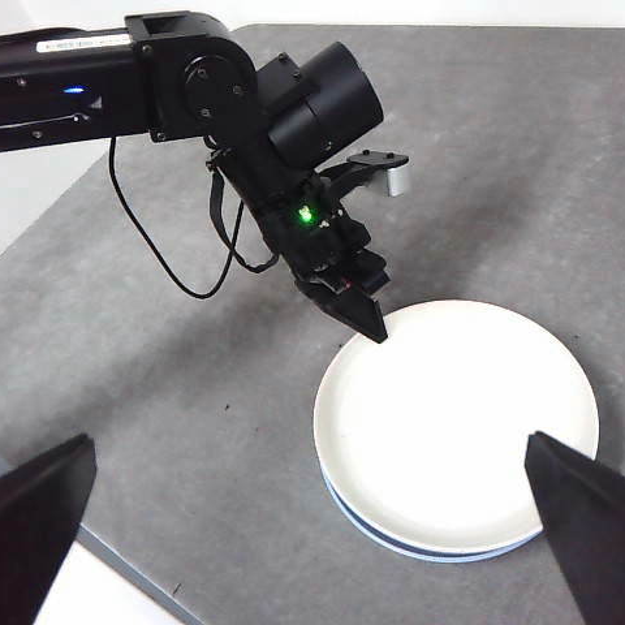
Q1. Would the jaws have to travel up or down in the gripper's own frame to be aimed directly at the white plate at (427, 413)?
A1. It's down.

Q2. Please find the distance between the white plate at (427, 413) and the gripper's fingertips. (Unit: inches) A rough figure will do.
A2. I'd put it at 15 inches.

